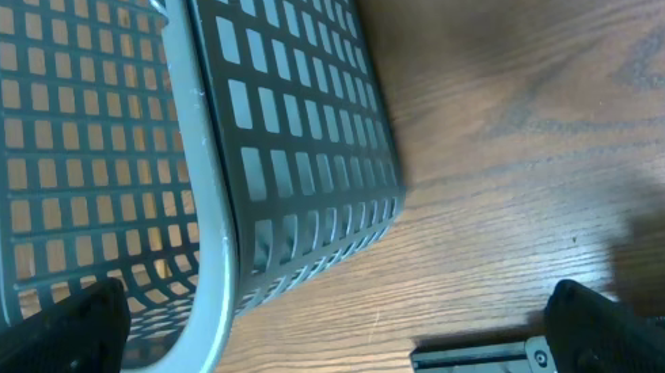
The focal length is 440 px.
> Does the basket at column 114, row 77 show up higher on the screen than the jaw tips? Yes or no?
Yes.
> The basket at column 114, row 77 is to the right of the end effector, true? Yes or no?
No.
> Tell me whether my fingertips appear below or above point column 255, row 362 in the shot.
Above.
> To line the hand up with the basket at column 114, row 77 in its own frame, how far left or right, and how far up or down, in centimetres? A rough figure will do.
Left 20 cm, then down 5 cm.
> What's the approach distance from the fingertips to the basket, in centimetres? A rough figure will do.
31 cm.
